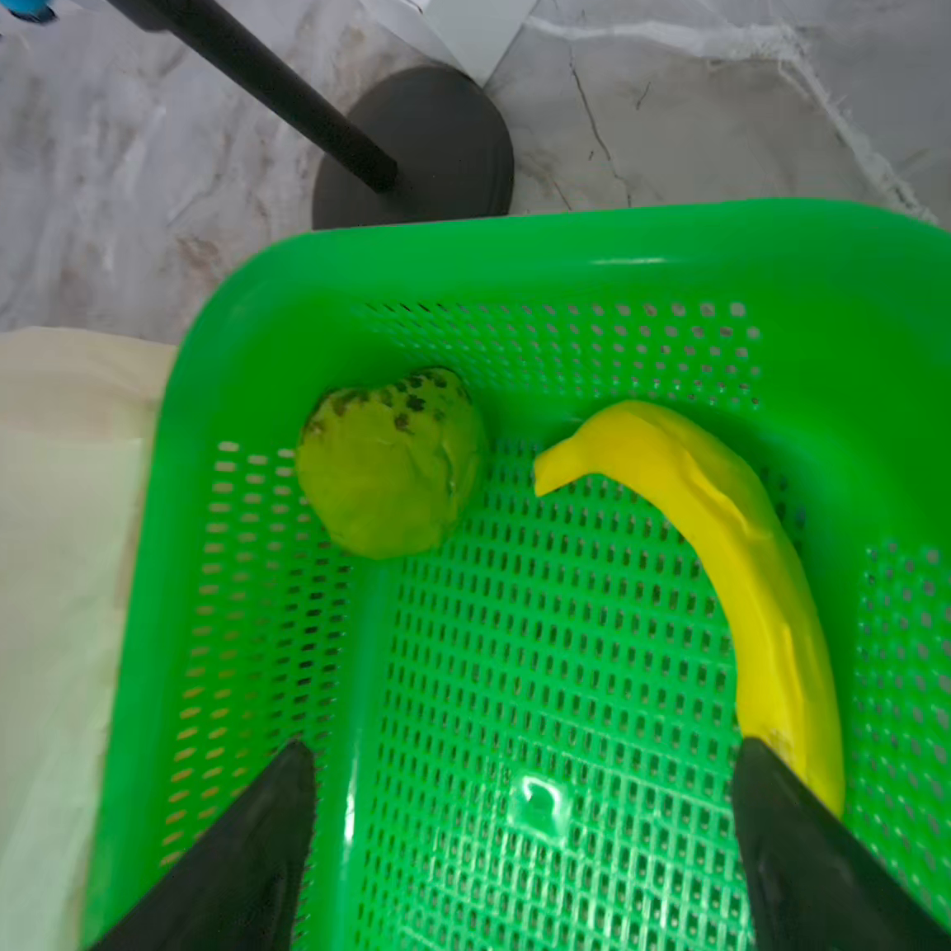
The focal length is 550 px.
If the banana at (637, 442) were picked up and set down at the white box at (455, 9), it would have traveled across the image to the left.
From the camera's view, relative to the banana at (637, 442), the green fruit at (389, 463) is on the left.
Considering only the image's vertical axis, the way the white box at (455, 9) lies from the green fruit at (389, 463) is up.
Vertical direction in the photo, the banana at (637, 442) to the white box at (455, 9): up.
